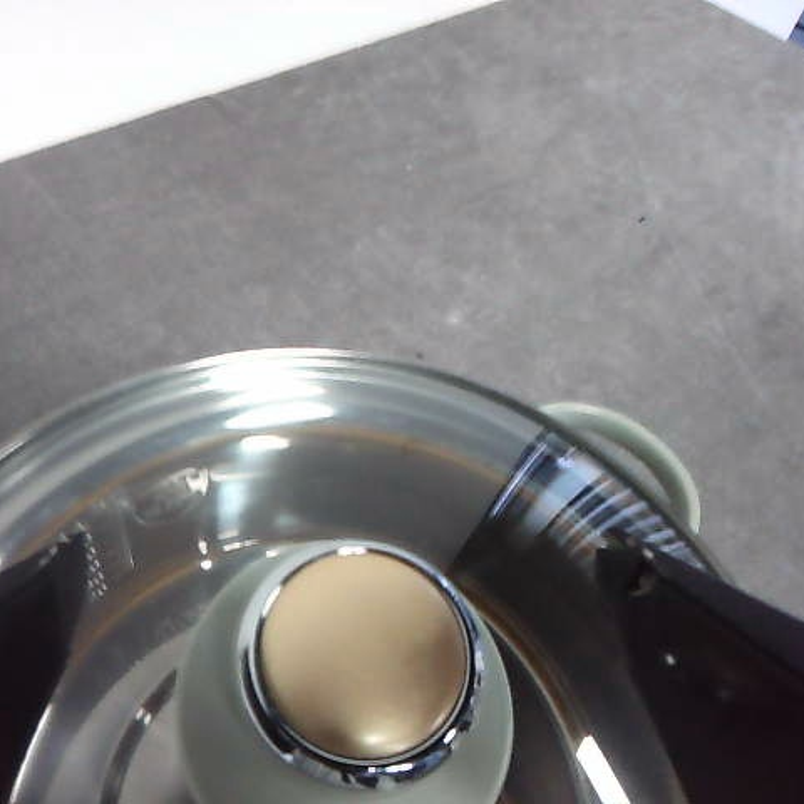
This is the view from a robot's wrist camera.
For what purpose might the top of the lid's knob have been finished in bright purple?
It is gold, not purple.
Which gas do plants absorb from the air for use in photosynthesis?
Plants absorb carbon dioxide for use in photosynthesis.
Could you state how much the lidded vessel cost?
The photo cannot show its price.
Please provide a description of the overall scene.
A transparent, reflective lid with a pale green and gold knob covers a round vessel resting on a mottled grey surface. A pale green loop handle protrudes at the right, and dark gripper fingers are visible at both sides. A bright white area lies beyond the grey surface at the upper left.
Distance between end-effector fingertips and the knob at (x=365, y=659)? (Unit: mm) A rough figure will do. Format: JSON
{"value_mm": 24}
